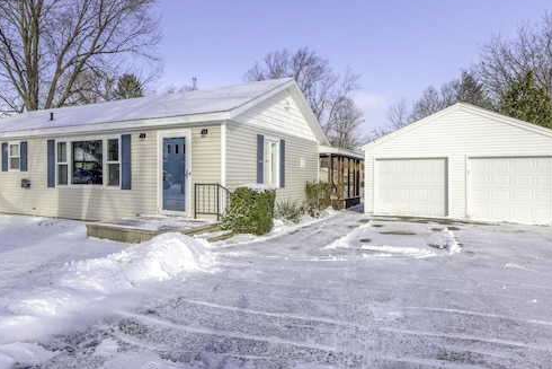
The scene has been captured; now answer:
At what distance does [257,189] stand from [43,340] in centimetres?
634

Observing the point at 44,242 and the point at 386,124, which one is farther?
the point at 386,124

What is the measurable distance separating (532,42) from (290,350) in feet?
87.7

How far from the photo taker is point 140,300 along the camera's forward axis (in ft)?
12.7

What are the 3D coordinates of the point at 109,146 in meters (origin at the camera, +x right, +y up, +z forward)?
(-4.52, 1.04, 9.83)

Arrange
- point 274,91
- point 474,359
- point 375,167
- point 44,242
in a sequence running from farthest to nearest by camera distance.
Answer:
point 375,167 > point 274,91 > point 44,242 > point 474,359

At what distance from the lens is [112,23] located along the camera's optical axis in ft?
67.8

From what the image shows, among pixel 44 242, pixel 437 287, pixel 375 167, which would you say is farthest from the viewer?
pixel 375 167

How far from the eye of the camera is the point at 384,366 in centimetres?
270

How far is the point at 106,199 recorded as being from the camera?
391 inches

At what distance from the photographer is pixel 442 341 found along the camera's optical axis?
3.18 metres

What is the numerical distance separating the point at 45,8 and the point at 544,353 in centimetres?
2464

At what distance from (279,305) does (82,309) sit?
1.92 meters

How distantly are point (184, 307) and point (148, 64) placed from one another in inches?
843

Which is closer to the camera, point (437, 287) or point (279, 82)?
point (437, 287)

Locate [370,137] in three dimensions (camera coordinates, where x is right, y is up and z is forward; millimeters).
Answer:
(9490, 4868, 38826)

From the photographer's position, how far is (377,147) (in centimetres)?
1303

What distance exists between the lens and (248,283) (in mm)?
4684

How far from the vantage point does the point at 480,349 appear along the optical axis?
3.07 m

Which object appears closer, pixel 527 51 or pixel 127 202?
pixel 127 202

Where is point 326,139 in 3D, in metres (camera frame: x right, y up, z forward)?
(1.97, 1.81, 15.06)

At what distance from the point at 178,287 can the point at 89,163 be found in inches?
287

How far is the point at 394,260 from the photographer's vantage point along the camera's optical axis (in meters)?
6.26
